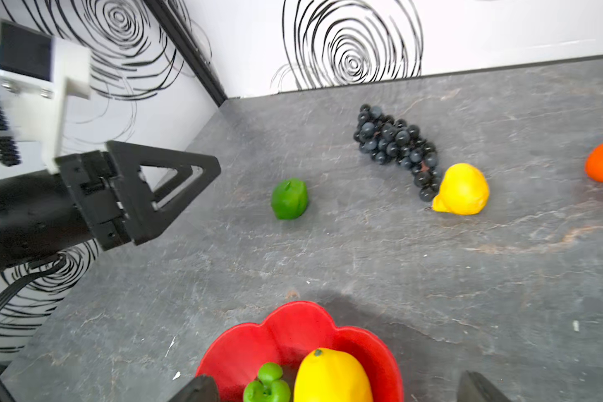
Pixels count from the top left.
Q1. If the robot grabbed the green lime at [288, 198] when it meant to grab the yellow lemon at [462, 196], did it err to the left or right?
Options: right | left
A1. left

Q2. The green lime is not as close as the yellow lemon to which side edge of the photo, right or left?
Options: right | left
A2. right

